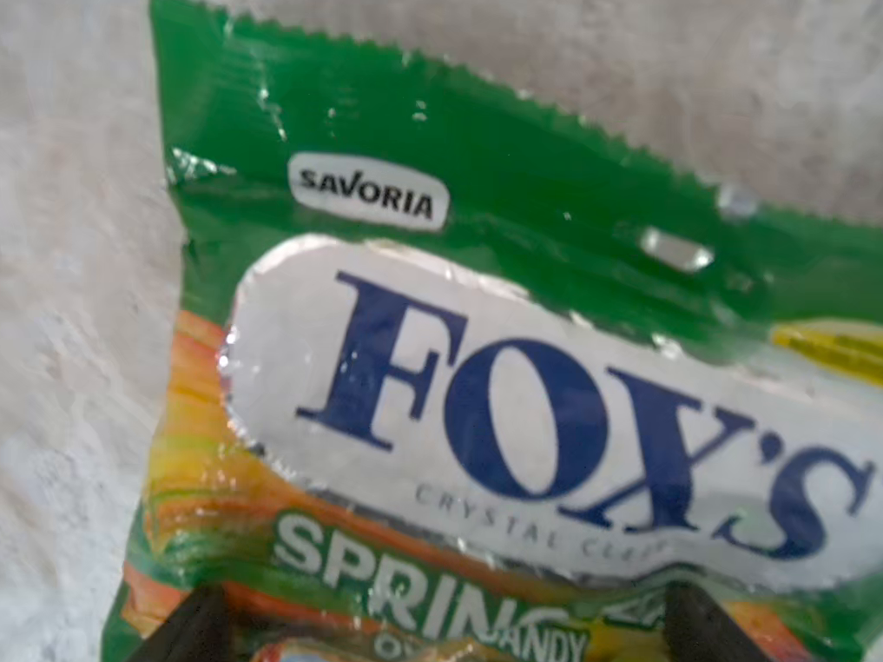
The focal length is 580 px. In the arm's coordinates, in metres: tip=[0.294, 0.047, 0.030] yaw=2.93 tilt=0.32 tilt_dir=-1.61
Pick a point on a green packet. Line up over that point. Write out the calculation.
Green packet: at (543, 380)
Going straight down, the gripper lands at: (449, 610)
Offset right in the image ≈ 0.013 m
Offset up in the image ≈ 0.041 m
Image right, in the arm's axes = (cos(yaw), sin(yaw)) = (cos(2.93), sin(2.93)) = (-0.978, 0.210)
Image up, in the arm's axes = (-sin(yaw), cos(yaw)) = (-0.210, -0.978)
Move = offset right × image right + offset up × image up = 0.013 × (-0.978, 0.210) + 0.041 × (-0.210, -0.978) = (-0.021, -0.037) m
New position = tip + move = (0.294, 0.047) + (-0.021, -0.037) = (0.273, 0.010) m
Distance to move = √((-0.021)² + (-0.037)²) = 0.043 m
Lined up before moving (within 0.02 m)? 0.043 ≥ 0.02, so no
